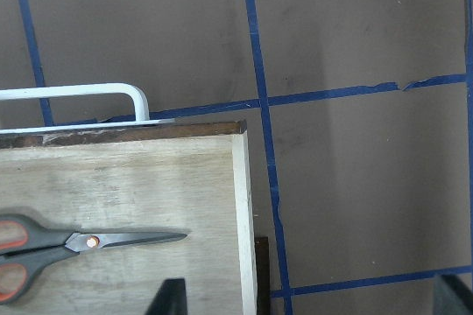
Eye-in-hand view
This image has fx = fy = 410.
Prompt: For the fingers to point straight at the white bar handle @ <102, 87>, how much horizontal and vertical travel is needed (cm)? Number only. Count right and down as positive.
Response: (-14.6, -8.1)

Prompt: Tell the distance of the fingers tips to the scissors @ <28, 247>. Use cm. Number only.
Response: 29.3

Prompt: Along the line the hand is pointing, how far ahead of the fingertips does the blade @ <79, 242> lie (cm)? Number only.
Response: 18.6

Prompt: So how far away from us is the white bar handle @ <102, 87> in this picture (cm)? Number only.
Response: 31.1

